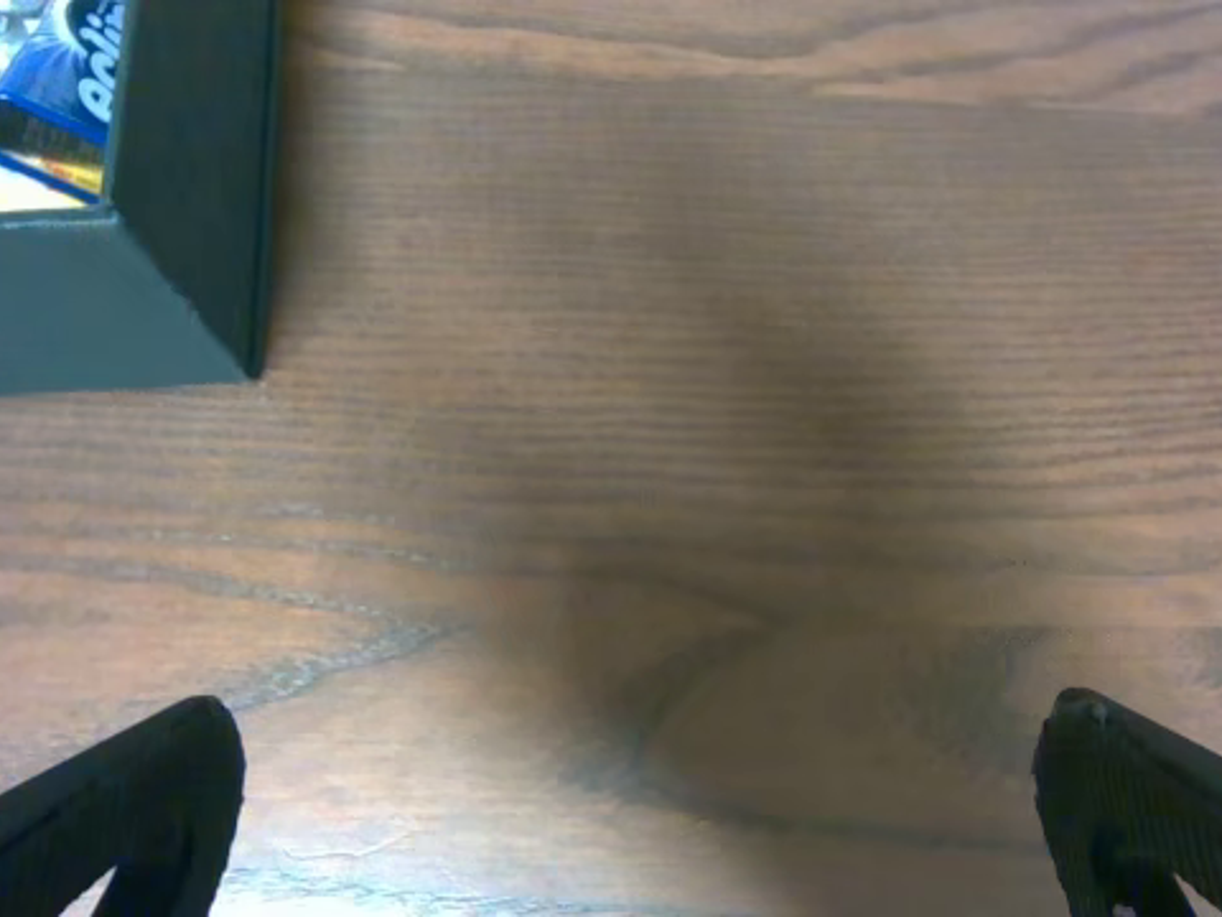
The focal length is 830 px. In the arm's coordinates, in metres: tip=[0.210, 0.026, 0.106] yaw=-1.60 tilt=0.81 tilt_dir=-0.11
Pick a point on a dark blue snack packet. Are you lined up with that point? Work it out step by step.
Dark blue snack packet: at (47, 105)
Going straight down, the gripper lands at: (594, 769)
Gap right in the image ≈ -0.128 m
Gap up in the image ≈ 0.135 m
Image right, in the arm's axes = (cos(yaw), sin(yaw)) = (cos(-1.60), sin(-1.60)) = (-0.029, -1.000)
Image up, in the arm's axes = (-sin(yaw), cos(yaw)) = (1.000, -0.029)
Move = gap right × image right + gap up × image up = -0.128 × (-0.029, -1.000) + 0.135 × (1.000, -0.029) = (0.139, 0.124) m
Goal = tip + move = (0.210, 0.026) + (0.139, 0.124) = (0.349, 0.150) m
Length of the move = √(0.139² + 0.124²) = 0.186 m
Lined up (within 0.02 m)? 0.186 ≥ 0.02, so no
